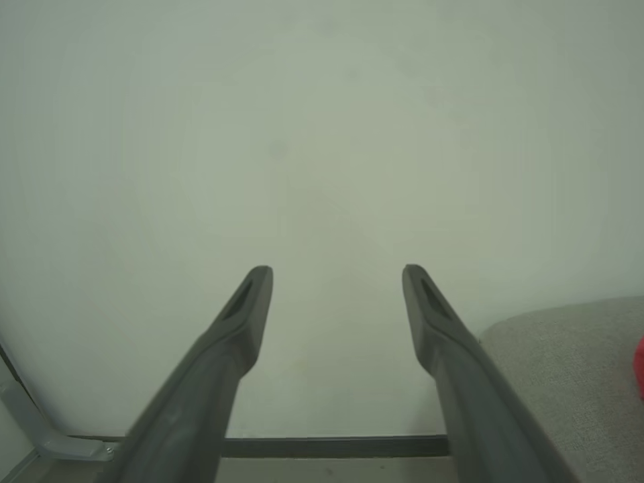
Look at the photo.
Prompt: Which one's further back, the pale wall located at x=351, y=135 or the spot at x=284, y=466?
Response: The spot at x=284, y=466

